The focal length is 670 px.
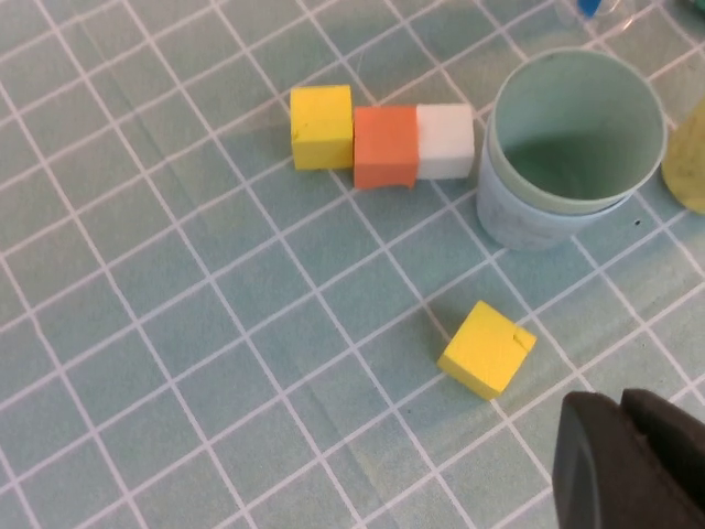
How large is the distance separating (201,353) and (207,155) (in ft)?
0.410

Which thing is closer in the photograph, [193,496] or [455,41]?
[193,496]

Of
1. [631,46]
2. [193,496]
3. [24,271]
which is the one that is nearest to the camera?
[193,496]

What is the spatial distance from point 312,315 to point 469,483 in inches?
4.92

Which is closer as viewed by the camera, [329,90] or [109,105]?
[329,90]

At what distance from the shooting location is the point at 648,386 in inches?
14.67

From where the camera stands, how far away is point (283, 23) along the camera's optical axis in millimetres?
449

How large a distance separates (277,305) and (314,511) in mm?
114

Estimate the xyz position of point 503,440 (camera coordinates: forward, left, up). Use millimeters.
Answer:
(364, -81, -90)

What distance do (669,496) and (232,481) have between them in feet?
1.007

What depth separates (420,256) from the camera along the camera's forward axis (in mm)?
394

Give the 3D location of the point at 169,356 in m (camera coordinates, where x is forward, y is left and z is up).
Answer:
(0.380, 0.105, -0.047)

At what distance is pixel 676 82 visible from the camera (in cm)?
43.2

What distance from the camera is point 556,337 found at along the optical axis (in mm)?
380

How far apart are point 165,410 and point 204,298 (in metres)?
0.066

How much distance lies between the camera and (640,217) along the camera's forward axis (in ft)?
1.321

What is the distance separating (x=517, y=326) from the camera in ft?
1.131

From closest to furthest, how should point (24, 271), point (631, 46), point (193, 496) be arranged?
point (193, 496)
point (24, 271)
point (631, 46)

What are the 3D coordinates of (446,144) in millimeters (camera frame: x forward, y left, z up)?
(379, -52, 73)

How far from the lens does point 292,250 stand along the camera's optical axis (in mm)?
397

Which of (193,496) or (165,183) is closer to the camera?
(193,496)

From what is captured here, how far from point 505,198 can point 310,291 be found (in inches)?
5.06

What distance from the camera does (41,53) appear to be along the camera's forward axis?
448mm
